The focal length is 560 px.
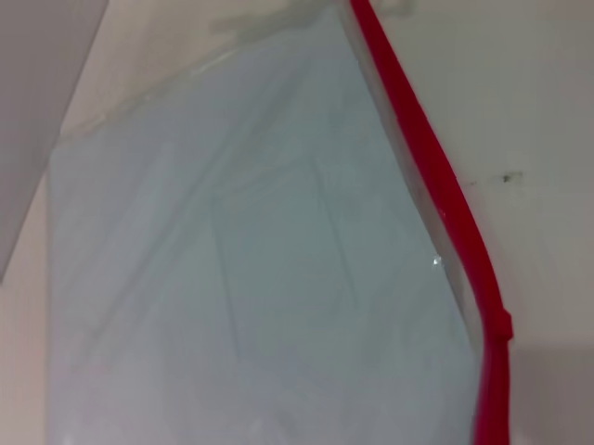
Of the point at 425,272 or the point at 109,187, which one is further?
the point at 109,187

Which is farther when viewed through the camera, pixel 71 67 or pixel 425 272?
pixel 71 67

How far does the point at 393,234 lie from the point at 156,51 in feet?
0.780

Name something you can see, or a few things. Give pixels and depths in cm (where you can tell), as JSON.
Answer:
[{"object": "bag", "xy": [251, 279], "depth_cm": 28.4}, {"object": "zipper", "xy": [436, 177]}]

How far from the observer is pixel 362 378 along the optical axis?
9.43 inches

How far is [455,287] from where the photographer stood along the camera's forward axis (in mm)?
238

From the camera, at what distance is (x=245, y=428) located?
254 millimetres

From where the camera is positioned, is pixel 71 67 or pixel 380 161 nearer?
pixel 380 161

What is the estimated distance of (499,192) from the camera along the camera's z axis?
24.3 cm

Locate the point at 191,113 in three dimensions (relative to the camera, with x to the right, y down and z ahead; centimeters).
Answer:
(-6.3, -7.0, 35.7)

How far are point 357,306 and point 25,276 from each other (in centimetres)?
22.5

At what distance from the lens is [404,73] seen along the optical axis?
0.295m

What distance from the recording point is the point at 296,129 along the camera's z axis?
0.312m

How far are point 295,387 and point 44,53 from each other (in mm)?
302

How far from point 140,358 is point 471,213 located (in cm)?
18.0

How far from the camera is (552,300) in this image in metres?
0.216

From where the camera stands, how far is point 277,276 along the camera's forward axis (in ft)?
0.914

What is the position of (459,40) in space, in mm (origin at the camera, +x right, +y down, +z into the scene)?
(85, -93, 286)
